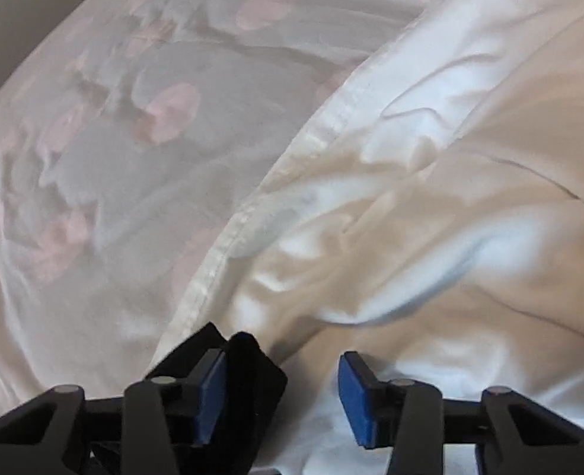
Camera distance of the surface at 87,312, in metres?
~0.302 m
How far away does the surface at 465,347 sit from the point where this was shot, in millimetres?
~137 mm
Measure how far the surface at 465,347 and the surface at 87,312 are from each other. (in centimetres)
~26.7 cm
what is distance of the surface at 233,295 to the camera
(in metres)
~0.248 m
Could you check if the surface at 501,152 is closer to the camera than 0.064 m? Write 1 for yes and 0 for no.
0
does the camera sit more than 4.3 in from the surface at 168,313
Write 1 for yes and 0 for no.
1
